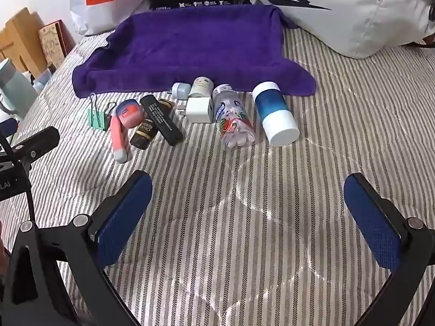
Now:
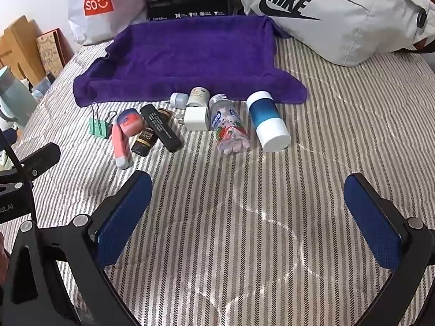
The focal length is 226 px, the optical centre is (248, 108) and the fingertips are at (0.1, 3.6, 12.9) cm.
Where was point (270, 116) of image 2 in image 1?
[278, 108]
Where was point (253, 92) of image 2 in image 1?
[260, 83]
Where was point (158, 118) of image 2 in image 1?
[158, 109]
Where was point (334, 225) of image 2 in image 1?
[344, 226]
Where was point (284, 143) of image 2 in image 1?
[292, 137]
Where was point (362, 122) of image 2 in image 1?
[373, 117]
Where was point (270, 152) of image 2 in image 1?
[277, 147]
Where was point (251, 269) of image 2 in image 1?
[254, 271]
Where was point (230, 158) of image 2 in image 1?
[234, 153]
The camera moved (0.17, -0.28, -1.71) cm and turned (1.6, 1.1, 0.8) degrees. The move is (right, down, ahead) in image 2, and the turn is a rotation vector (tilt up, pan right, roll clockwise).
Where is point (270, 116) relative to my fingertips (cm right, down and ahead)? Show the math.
In image 1: (278, 108)
Lens distortion: small
Without the rotation = (278, 108) rotated by (-1.6, -1.1, -0.8) degrees = (274, 114)
Shift in x = 274 - 270 = 4 px, too small to triangulate
Depth ~ 26.7 cm
Right of the camera = (x - centre x) * depth / focal length = (270 - 248) * 26.7 / 226 = 2.6 cm
Down from the camera = (y - centre y) * depth / focal length = (116 - 108) * 26.7 / 226 = 0.9 cm
Offset = (right, down, depth) - fingertips = (2.6, 0.9, 26.7) - (0.1, 3.6, 12.9) = (2.5, -2.7, 13.8) cm
Would the fingertips close on that exact spot? no
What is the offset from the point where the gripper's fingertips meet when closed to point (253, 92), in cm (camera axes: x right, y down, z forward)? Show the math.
In image 1: (260, 83)
Lens distortion: small
Without the rotation = (260, 83) rotated by (-1.6, -1.1, -0.8) degrees = (255, 89)
Shift in y = 89 - 92 = -3 px, too small to triangulate
Depth ~ 31.7 cm
Right of the camera = (x - centre x) * depth / focal length = (253 - 248) * 31.7 / 226 = 0.7 cm
Down from the camera = (y - centre y) * depth / focal length = (92 - 108) * 31.7 / 226 = -2.2 cm
Offset = (right, down, depth) - fingertips = (0.7, -2.2, 31.7) - (0.1, 3.6, 12.9) = (0.6, -5.8, 18.8) cm
Would the fingertips close on that exact spot? no
